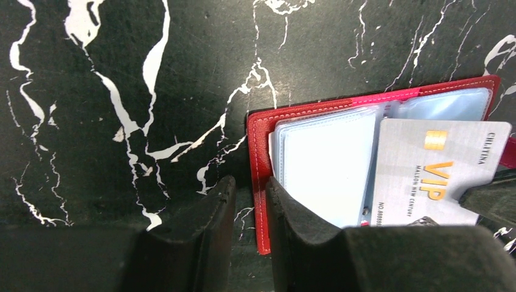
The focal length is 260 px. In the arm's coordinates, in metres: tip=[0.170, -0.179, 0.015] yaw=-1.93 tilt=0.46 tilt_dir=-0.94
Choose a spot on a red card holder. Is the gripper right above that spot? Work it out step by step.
Red card holder: at (262, 120)
Where the gripper would land: (249, 179)
Error right in the image ≈ 0.007 m
Error up in the image ≈ 0.036 m
Image right, in the arm's axes = (cos(yaw), sin(yaw)) = (cos(-1.93), sin(-1.93)) = (-0.352, -0.936)
Image up, in the arm's axes = (-sin(yaw), cos(yaw)) = (0.936, -0.352)
Move = error right * image right + error up * image up = 0.007 * (-0.352, -0.936) + 0.036 * (0.936, -0.352) = (0.031, -0.019) m
Goal = tip + move = (0.170, -0.179) + (0.031, -0.019) = (0.201, -0.198) m
Length of the move = sqrt(0.031^2 + (-0.019)^2) = 0.036 m
Lined up (within 0.02 m)? 0.036 >= 0.02, so no
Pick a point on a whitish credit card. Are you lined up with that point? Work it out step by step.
Whitish credit card: at (439, 155)
Where the gripper would land: (249, 179)
Error right in the image ≈ 0.095 m
Error up in the image ≈ 0.019 m
Image right, in the arm's axes = (cos(yaw), sin(yaw)) = (cos(-1.93), sin(-1.93)) = (-0.352, -0.936)
Image up, in the arm's axes = (-sin(yaw), cos(yaw)) = (0.936, -0.352)
Move = error right * image right + error up * image up = 0.095 * (-0.352, -0.936) + 0.019 * (0.936, -0.352) = (-0.016, -0.096) m
Goal = tip + move = (0.170, -0.179) + (-0.016, -0.096) = (0.154, -0.275) m
Length of the move = sqrt((-0.016)^2 + (-0.096)^2) = 0.097 m
Lined up (within 0.02 m)? 0.097 >= 0.02, so no
